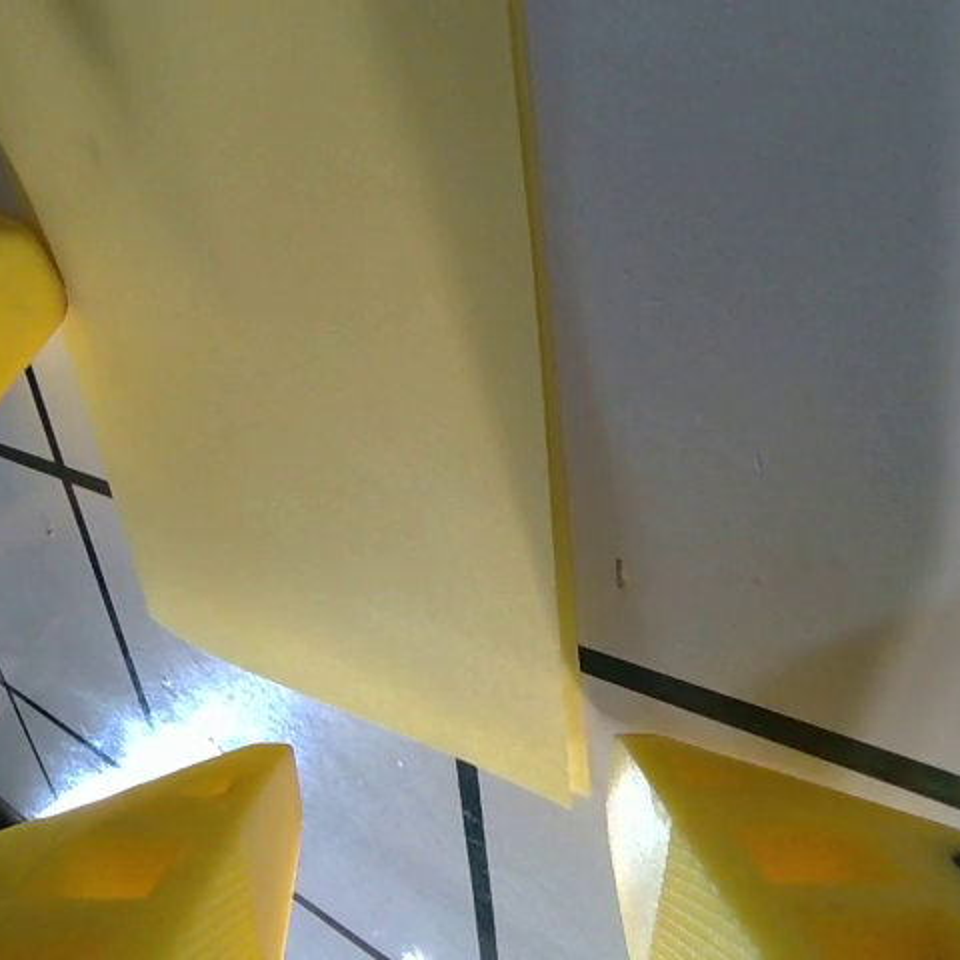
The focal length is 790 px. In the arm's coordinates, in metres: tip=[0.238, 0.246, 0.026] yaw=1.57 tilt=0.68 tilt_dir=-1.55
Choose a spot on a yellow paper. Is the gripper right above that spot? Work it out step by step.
Yellow paper: pixel (275, 185)
Where the gripper would land: (520, 707)
Offset right in the picture ≈ -0.034 m
Offset up in the picture ≈ 0.063 m
Picture right, in the arm's axes = (cos(yaw), sin(yaw)) = (cos(1.57), sin(1.57)) = (0.001, 1.000)
Picture up, in the arm's axes = (-sin(yaw), cos(yaw)) = (-1.000, 0.001)
Move = offset right × picture right + offset up × picture up = -0.034 × (0.001, 1.000) + 0.063 × (-1.000, 0.001) = (-0.063, -0.034) m
New position = tip + move = (0.238, 0.246) + (-0.063, -0.034) = (0.175, 0.212) m
Length of the move = √((-0.063)² + (-0.034)²) = 0.072 m
Lined up (within 0.02 m)? 0.072 ≥ 0.02, so no
